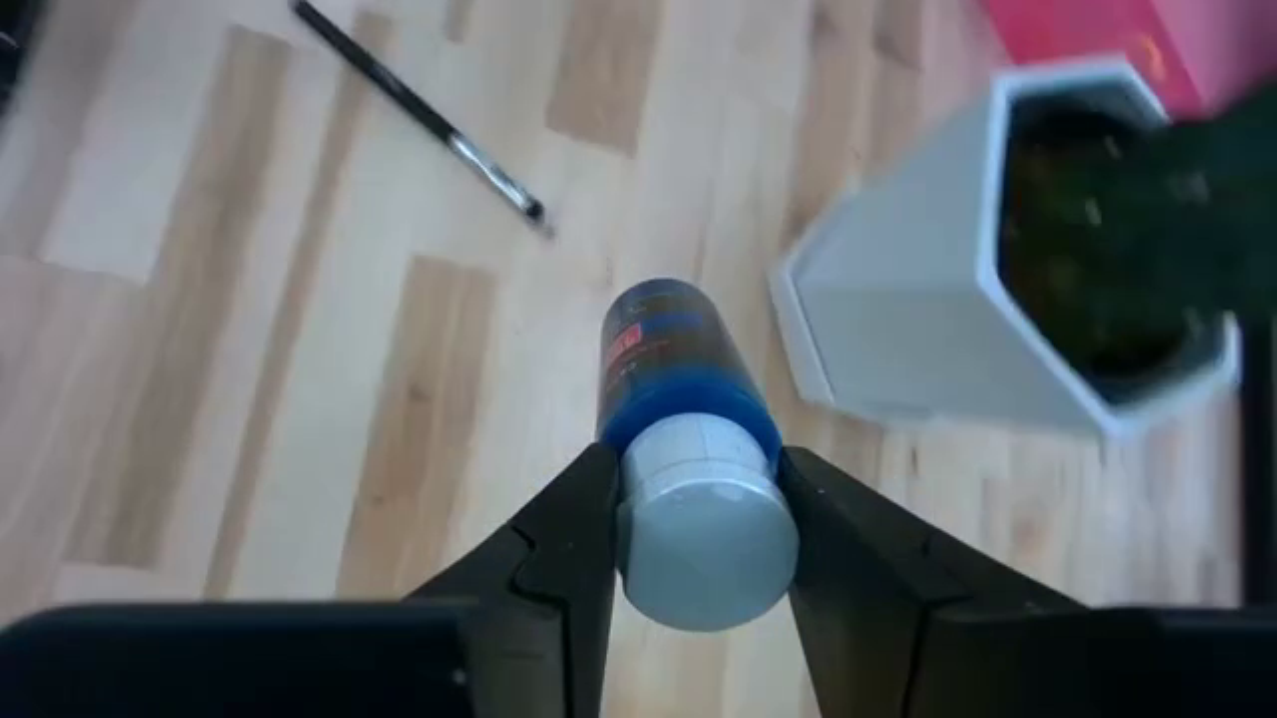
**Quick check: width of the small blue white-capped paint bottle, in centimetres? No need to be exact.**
3 centimetres

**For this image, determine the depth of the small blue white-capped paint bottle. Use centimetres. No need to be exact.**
9 centimetres

